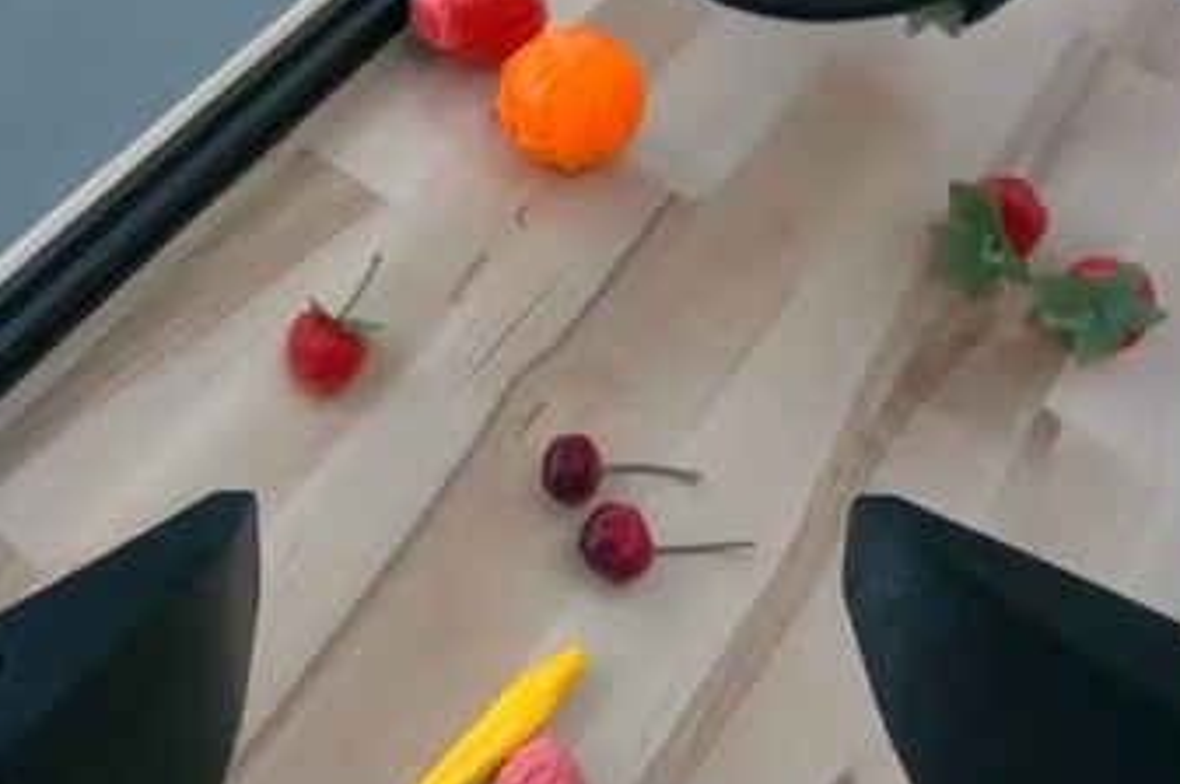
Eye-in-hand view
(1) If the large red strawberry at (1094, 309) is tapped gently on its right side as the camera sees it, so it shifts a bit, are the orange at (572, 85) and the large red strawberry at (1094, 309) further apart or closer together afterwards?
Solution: closer together
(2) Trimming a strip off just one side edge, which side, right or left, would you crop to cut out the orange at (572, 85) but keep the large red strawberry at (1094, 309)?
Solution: left
